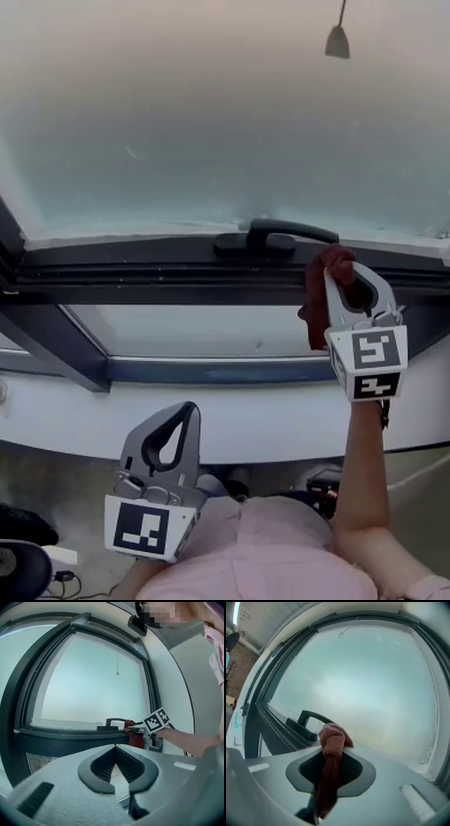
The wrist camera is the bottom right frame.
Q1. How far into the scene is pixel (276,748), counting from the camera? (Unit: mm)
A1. Close to 131 mm.

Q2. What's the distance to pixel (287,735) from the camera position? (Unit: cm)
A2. It's about 13.5 cm away.

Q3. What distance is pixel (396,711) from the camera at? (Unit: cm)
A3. Roughly 13.8 cm.

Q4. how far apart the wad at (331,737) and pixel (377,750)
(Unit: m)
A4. 0.117 m or so.

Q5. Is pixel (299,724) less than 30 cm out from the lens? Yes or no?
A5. yes

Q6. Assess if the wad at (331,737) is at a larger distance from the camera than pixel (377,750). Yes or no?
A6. no

